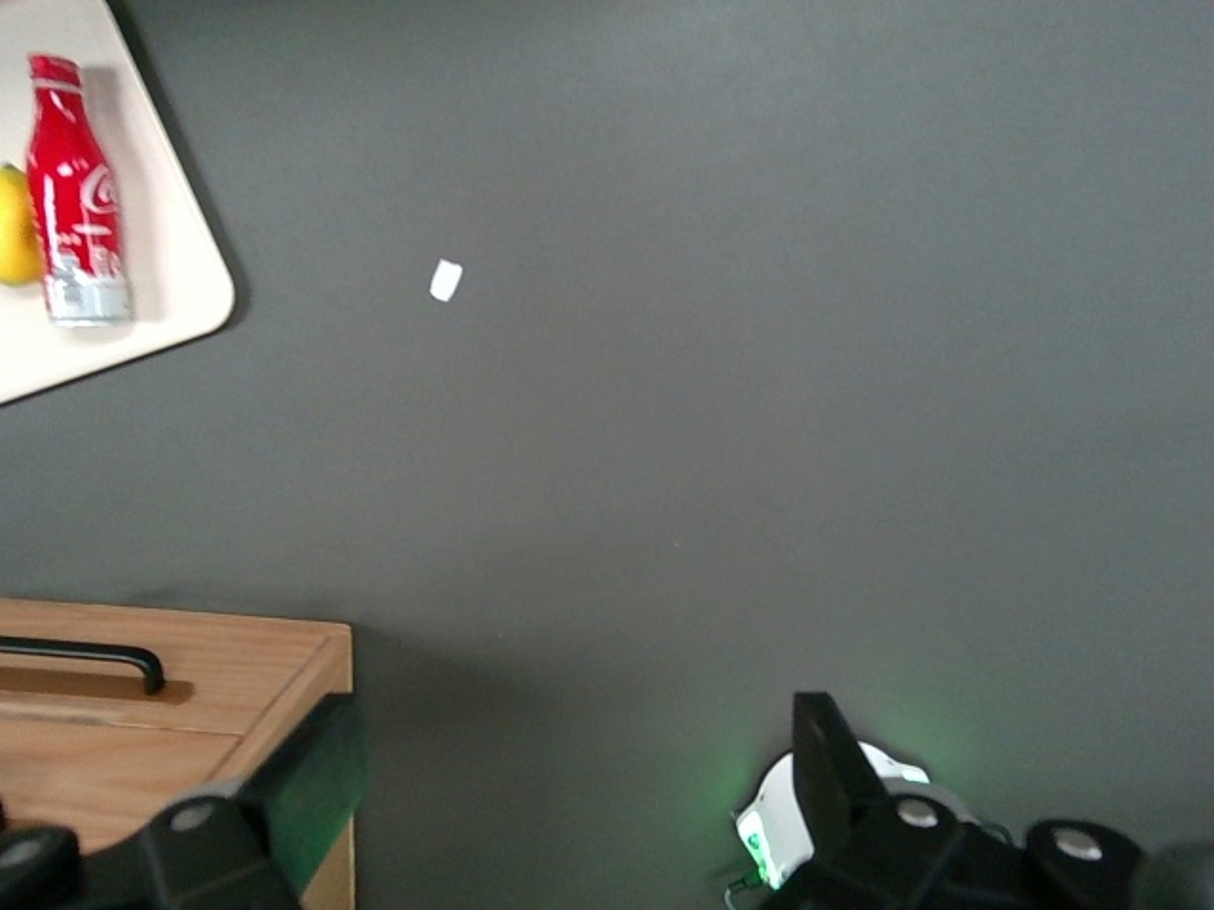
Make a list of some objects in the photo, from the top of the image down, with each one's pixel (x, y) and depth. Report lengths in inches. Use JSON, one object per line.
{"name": "red coca-cola bottle", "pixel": [73, 194], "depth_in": 20.7}
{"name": "yellow lemon", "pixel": [19, 247], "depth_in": 21.3}
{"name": "white eraser", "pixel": [446, 277], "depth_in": 23.3}
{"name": "white tray", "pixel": [181, 283], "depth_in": 23.1}
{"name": "wooden drawer cabinet", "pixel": [84, 747], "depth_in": 19.6}

